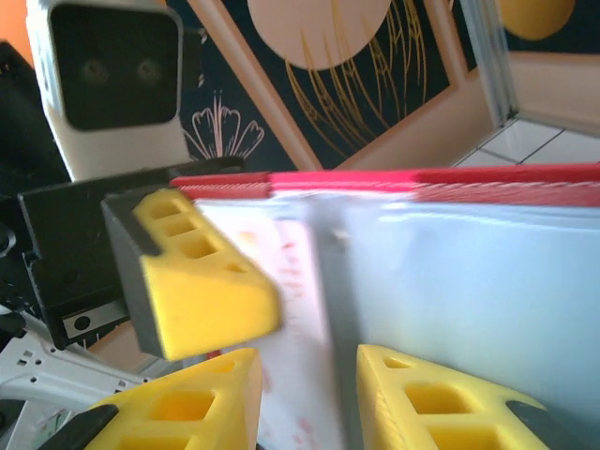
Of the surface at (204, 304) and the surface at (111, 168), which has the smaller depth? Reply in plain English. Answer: It looks like the surface at (204, 304) is nearer.
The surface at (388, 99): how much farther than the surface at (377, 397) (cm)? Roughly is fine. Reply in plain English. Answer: Estimated 64 centimeters.
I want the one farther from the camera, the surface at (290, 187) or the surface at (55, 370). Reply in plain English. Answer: The more distant is the surface at (55, 370).
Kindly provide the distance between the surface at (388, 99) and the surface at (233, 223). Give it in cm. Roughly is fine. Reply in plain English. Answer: Close to 68 centimeters.
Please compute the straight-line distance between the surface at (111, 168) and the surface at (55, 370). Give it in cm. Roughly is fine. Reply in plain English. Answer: Close to 38 centimeters.
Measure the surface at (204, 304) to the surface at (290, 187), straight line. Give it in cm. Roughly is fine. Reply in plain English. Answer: ~4 centimeters
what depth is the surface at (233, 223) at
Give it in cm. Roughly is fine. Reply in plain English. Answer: 11 centimeters or so.
